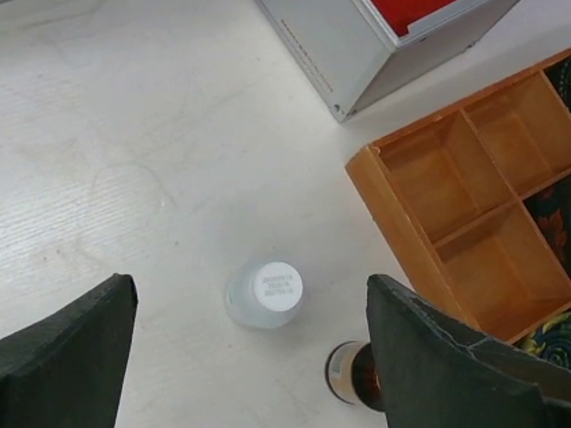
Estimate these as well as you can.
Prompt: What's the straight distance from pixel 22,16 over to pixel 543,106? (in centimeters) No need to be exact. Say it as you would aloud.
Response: forty-three centimetres

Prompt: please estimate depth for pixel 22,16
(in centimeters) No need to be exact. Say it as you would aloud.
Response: forty-one centimetres

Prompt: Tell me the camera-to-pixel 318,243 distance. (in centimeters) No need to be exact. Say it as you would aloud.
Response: forty-two centimetres

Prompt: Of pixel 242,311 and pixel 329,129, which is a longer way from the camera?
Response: pixel 329,129

